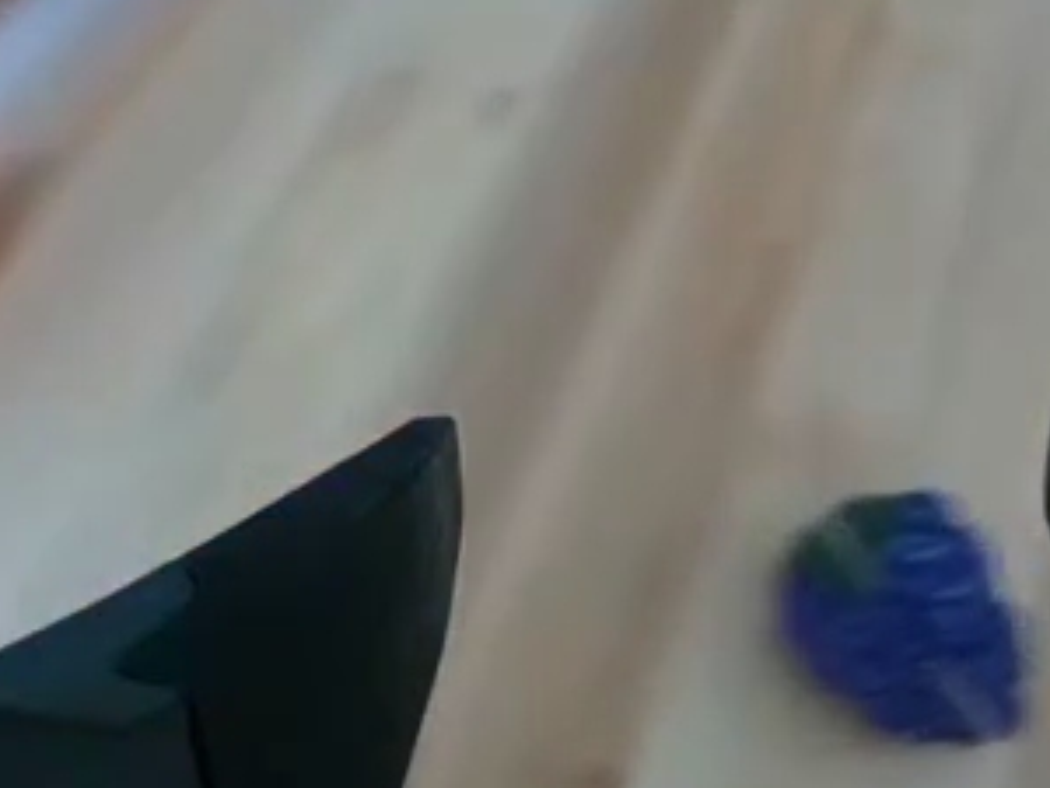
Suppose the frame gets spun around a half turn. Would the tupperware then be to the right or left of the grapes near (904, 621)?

right

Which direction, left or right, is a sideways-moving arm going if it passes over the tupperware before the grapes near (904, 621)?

right

